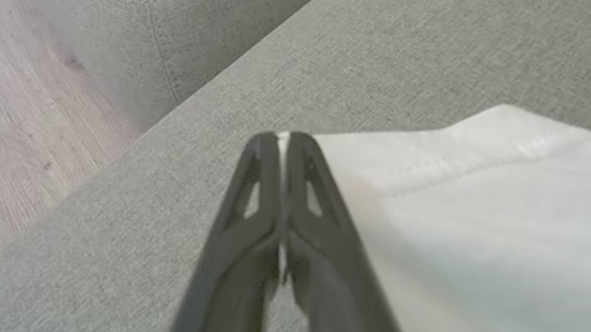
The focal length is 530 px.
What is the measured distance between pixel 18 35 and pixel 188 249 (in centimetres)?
85.7

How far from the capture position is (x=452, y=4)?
23.6cm

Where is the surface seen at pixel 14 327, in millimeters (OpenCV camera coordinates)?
(-111, 64, 211)

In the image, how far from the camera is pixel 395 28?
24.0 centimetres

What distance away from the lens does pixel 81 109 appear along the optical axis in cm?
76.4

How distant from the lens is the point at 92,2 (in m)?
0.389

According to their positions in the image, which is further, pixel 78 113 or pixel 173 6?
pixel 78 113

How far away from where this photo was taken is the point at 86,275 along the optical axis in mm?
213

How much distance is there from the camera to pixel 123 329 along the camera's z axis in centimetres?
19.4

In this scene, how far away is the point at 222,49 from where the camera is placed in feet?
1.230

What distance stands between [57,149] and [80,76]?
0.132m

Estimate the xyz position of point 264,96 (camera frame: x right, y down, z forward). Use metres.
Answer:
(-0.015, -0.033, 0.248)

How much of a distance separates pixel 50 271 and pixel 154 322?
62 mm

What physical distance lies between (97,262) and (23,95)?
70.7cm

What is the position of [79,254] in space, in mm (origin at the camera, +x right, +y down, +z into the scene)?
(-91, 37, 222)

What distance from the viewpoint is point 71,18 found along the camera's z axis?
426 millimetres

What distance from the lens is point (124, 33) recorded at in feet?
1.238

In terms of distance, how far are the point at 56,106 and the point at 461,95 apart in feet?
2.348

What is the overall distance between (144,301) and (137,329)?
0.010m
